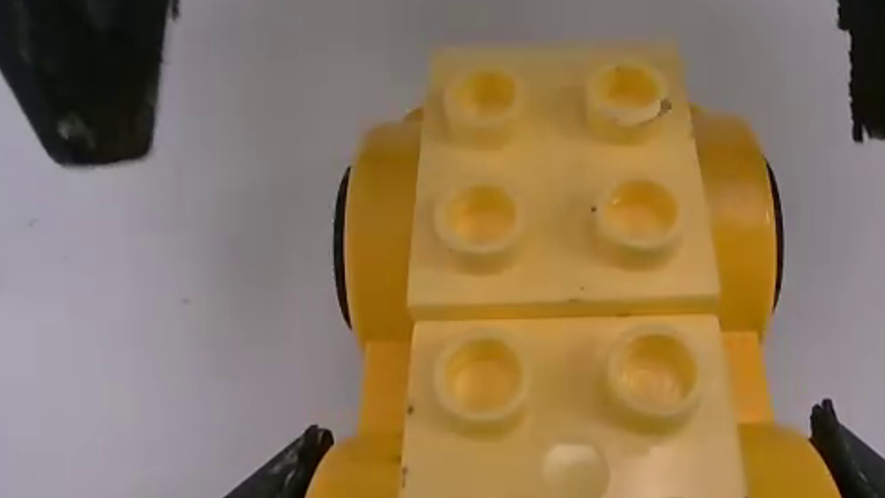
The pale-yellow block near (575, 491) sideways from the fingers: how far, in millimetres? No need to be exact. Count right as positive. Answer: +2
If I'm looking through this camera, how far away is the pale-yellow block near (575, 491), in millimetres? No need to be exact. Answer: 66
